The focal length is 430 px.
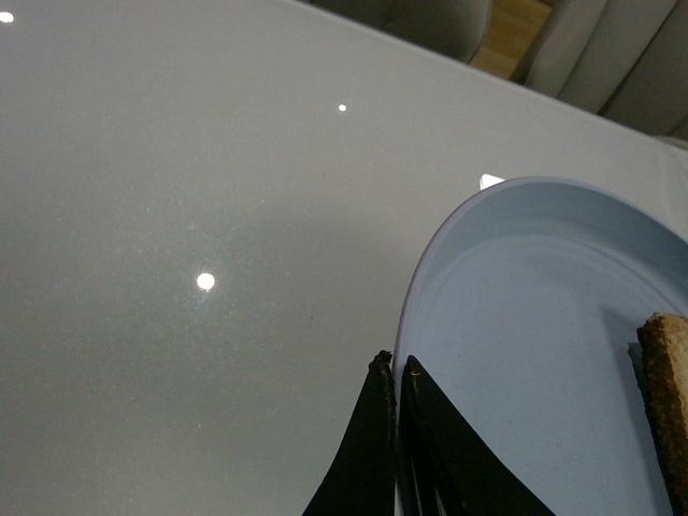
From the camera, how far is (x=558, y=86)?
0.67 metres

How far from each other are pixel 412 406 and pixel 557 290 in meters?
0.10

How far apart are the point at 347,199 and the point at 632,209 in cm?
22.4

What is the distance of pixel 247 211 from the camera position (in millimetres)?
321

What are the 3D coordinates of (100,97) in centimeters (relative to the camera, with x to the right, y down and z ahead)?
(-19.2, -13.1, 33.4)

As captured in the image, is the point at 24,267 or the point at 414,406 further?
the point at 24,267

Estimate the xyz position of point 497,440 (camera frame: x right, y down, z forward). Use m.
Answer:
(0.043, 0.049, 0.120)

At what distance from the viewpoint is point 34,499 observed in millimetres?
201

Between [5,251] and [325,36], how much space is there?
1.242 feet

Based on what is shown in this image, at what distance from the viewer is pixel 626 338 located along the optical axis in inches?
6.42

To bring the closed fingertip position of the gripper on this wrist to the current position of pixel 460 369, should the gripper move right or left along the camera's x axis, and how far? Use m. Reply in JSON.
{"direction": "right", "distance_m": 0.025}

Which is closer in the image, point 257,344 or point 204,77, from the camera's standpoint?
point 257,344

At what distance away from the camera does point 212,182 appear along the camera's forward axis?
325mm

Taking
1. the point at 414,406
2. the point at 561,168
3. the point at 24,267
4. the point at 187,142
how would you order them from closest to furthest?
1. the point at 414,406
2. the point at 24,267
3. the point at 187,142
4. the point at 561,168

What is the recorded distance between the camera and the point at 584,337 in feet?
0.51

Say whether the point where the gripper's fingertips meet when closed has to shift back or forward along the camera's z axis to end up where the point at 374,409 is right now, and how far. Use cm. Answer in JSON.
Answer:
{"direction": "back", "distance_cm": 2.3}

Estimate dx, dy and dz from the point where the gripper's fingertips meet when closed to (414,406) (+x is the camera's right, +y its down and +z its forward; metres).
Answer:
(0.004, 0.005, -0.021)

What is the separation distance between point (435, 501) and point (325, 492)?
21mm

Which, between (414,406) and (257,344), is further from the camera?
(257,344)

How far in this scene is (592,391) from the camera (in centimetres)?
14.3

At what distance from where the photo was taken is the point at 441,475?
68 millimetres

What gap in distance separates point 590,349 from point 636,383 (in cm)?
2.2

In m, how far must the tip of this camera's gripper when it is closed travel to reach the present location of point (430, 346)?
0.03

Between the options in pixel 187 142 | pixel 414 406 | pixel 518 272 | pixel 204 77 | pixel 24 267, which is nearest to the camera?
pixel 414 406

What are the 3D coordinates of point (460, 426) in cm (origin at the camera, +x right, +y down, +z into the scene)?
(2.1, 2.9, 7.6)

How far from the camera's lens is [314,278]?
307 mm

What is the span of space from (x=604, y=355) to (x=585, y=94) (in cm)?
71.2
